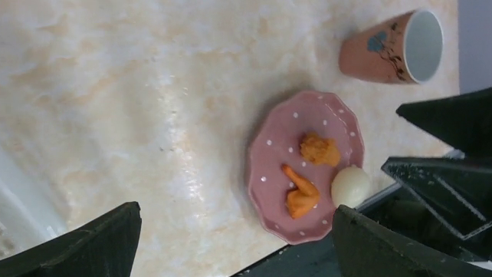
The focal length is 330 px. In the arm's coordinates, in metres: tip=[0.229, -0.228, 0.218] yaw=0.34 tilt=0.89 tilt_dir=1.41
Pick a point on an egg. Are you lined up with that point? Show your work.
Egg: at (352, 182)
Where the gripper would land if it went straight down: (125, 168)
Gap right in the image ≈ 0.279 m
Gap up in the image ≈ -0.030 m
Image right, in the arm's axes = (cos(yaw), sin(yaw)) = (cos(0.34), sin(0.34)) = (0.943, 0.333)
Image up, in the arm's axes = (-sin(yaw), cos(yaw)) = (-0.333, 0.943)
Move = gap right * image right + gap up * image up = 0.279 * (0.943, 0.333) + (-0.030) * (-0.333, 0.943) = (0.273, 0.065) m
Target = tip + move = (0.229, -0.228) + (0.273, 0.065) = (0.502, -0.163) m
Length of the move = sqrt(0.273^2 + 0.065^2) = 0.281 m
Lined up (within 0.02 m)? 0.281 >= 0.02, so no
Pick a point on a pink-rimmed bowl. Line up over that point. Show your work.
Pink-rimmed bowl: at (314, 112)
Where the gripper would land if it went straight down: (125, 168)
Gap right in the image ≈ 0.237 m
Gap up in the image ≈ 0.061 m
Image right, in the arm's axes = (cos(yaw), sin(yaw)) = (cos(0.34), sin(0.34)) = (0.943, 0.333)
Image up, in the arm's axes = (-sin(yaw), cos(yaw)) = (-0.333, 0.943)
Move = gap right * image right + gap up * image up = 0.237 * (0.943, 0.333) + 0.061 * (-0.333, 0.943) = (0.203, 0.136) m
Target = tip + move = (0.229, -0.228) + (0.203, 0.136) = (0.432, -0.092) m
Length of the move = sqrt(0.203^2 + 0.136^2) = 0.244 m
Already lined up (within 0.02 m)? 0.244 >= 0.02, so no
